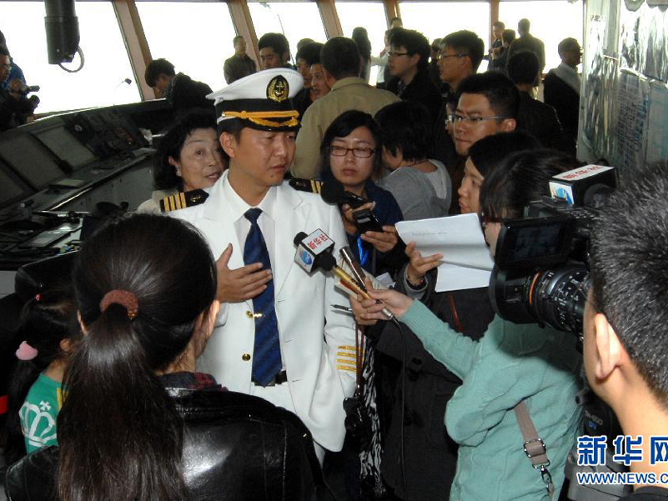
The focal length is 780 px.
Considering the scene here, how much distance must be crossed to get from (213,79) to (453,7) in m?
4.67

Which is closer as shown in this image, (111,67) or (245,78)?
(245,78)

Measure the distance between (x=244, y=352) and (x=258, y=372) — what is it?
2.9 inches

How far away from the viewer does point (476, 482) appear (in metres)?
1.68

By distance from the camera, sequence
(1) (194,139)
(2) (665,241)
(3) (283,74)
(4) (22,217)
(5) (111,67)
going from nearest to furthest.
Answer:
1. (2) (665,241)
2. (3) (283,74)
3. (1) (194,139)
4. (4) (22,217)
5. (5) (111,67)

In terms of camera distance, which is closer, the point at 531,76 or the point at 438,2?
the point at 531,76

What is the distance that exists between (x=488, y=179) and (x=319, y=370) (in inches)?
32.3

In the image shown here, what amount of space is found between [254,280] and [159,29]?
9259 mm

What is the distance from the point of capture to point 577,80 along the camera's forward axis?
620cm

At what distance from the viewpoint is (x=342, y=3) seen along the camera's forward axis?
515 inches

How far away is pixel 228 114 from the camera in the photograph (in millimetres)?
2358

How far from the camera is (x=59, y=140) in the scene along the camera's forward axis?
5.29m

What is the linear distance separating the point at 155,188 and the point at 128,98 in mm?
7745

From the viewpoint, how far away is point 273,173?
90.4 inches

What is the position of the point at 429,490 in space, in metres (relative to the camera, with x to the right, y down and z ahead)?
(0.25, 0.64, 2.06)

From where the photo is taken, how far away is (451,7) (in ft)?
43.8

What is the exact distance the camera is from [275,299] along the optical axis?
224 centimetres

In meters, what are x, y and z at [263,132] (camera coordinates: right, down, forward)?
(-0.21, -0.35, 2.33)

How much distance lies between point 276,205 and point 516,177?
87cm

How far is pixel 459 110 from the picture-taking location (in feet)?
10.2

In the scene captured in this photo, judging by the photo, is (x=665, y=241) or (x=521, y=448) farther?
(x=521, y=448)

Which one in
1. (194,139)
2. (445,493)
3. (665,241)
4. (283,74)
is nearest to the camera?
(665,241)

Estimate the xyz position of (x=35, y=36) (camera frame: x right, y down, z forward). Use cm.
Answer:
(-341, -245, 892)
